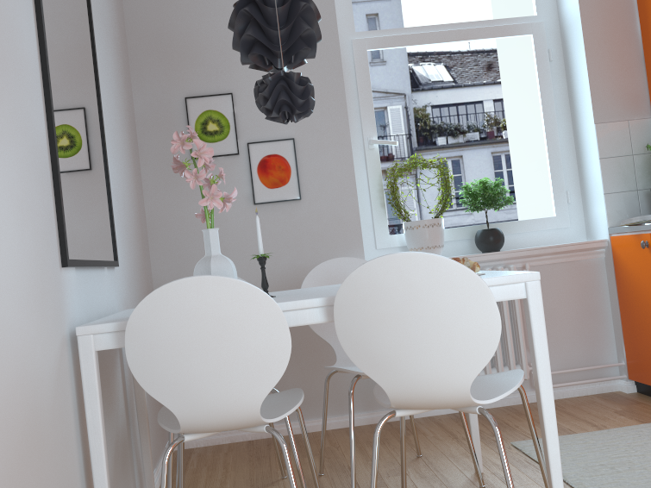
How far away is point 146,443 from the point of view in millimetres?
2796

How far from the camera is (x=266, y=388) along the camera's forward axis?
202 centimetres

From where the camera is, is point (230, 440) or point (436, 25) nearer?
point (230, 440)

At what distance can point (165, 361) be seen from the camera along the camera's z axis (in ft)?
6.50

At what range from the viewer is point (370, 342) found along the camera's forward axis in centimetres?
202

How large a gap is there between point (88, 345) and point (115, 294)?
81 centimetres

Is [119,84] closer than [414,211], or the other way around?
[119,84]

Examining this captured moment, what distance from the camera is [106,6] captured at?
334 cm

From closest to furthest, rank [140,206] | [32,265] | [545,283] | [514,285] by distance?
[32,265], [514,285], [140,206], [545,283]

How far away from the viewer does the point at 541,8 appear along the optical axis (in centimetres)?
431

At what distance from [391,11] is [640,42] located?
1.33 metres

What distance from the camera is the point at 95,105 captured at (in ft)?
9.01

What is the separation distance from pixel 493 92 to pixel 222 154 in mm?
1553

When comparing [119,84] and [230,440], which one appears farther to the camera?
[230,440]

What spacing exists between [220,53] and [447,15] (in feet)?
4.28

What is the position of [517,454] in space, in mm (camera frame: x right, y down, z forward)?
(774, 848, 3109)

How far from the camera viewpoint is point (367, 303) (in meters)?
1.98

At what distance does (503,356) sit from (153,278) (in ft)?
6.10

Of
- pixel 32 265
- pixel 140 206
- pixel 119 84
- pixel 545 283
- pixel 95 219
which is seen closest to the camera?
pixel 32 265

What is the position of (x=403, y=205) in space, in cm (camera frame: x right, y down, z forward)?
(42, -21, 419)

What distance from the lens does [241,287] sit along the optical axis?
1931 millimetres

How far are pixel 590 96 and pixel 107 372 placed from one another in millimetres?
2887

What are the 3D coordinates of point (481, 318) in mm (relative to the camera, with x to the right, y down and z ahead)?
(388, 185, 1915)
